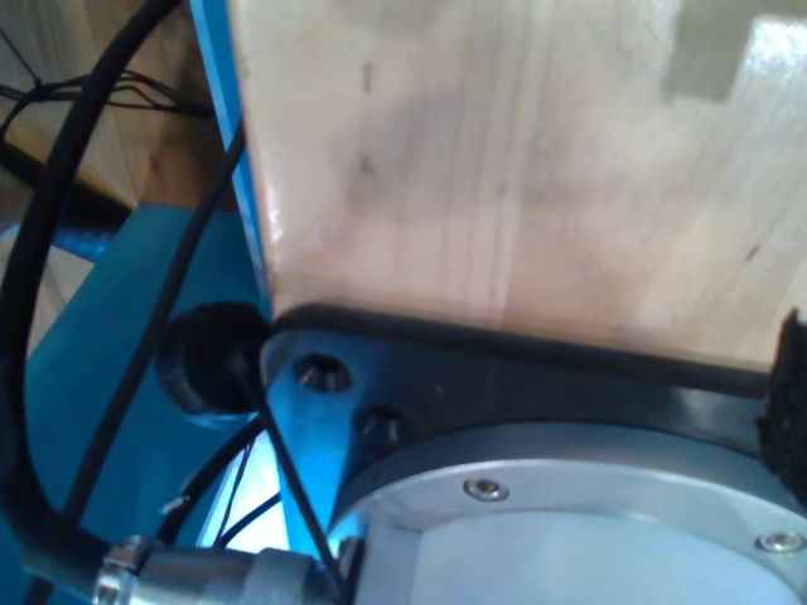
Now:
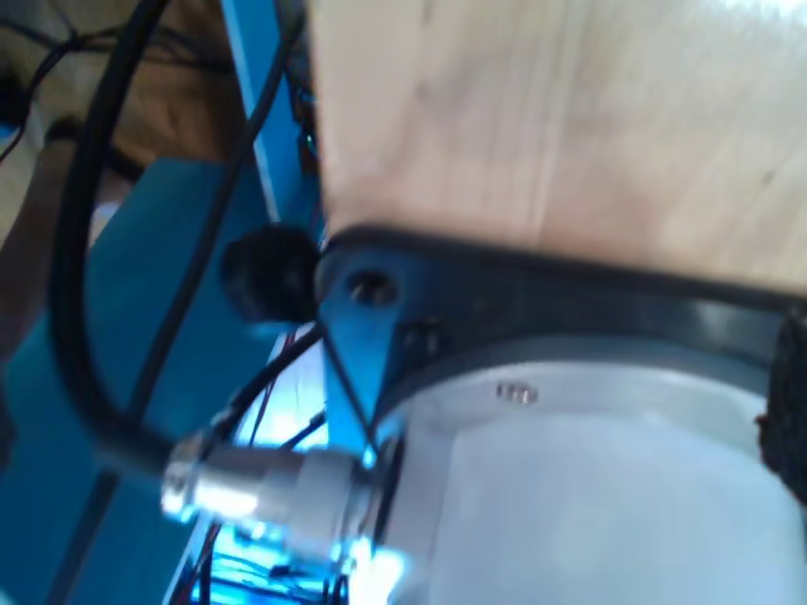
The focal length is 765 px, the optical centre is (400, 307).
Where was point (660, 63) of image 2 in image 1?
[624, 132]
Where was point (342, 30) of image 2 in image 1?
[271, 101]
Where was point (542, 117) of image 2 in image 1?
[498, 191]
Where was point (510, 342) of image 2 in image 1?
[478, 425]
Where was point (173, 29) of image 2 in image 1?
[152, 77]
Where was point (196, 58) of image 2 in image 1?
[176, 104]
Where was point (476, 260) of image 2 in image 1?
[434, 342]
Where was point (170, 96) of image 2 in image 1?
[151, 143]
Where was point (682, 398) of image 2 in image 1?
[669, 484]
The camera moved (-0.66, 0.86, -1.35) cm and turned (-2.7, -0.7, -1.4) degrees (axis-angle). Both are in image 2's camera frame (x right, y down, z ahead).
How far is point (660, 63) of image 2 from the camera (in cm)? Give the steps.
Match in image 1: (624, 132)
Lens distortion: small
Without the rotation = (624, 132) rotated by (2.7, 0.7, 1.4) degrees = (642, 99)
Disparity in y = 99 - 63 = 36 px
Pixels from centre = 99 - 307 = -208 px
Depth = (focal length · move down - pixels from centre · move ahead) / disparity = (765 · 0.86 - (-208) · (-1.35)) / 36 = (657.9 - 280.8) / 36 = 377.1 / 36 = 10.5 cm
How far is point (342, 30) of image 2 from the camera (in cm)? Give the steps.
Match in image 1: (271, 101)
Lens distortion: small
Without the rotation = (271, 101) rotated by (2.7, 0.7, 1.4) degrees = (284, 59)
Disparity in x = 284 - 342 = -58 px
Pixels from centre = 284 - 400 = -116 px
Depth = (focal length · move right - pixels from centre · move ahead) / disparity = (765 · (-0.66) - (-116) · (-1.35)) / (-58) = (-504.9 - 156.6) / (-58) = -661.5 / (-58) = 11.4 cm
